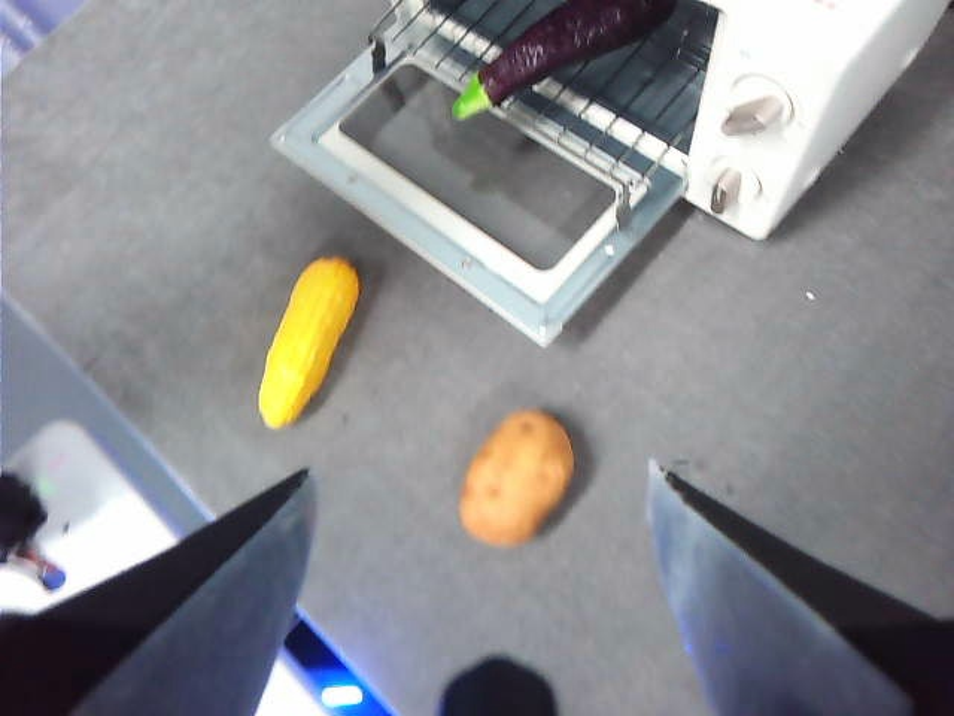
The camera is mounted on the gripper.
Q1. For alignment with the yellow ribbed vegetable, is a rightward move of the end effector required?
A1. no

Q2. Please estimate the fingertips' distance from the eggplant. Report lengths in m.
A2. 0.398 m

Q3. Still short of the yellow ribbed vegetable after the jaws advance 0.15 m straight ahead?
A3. yes

